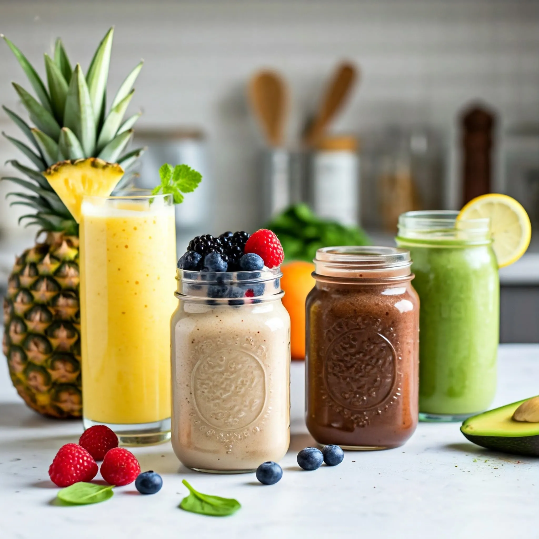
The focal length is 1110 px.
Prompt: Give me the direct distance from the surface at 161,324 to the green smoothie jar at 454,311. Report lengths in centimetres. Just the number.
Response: 19.4

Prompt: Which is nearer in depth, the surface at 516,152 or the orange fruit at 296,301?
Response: orange fruit at 296,301

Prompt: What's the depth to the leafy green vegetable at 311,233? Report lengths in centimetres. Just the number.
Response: 124.3

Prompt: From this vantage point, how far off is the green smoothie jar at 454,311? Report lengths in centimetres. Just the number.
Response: 74.1

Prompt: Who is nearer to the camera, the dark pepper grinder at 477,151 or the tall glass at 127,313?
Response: tall glass

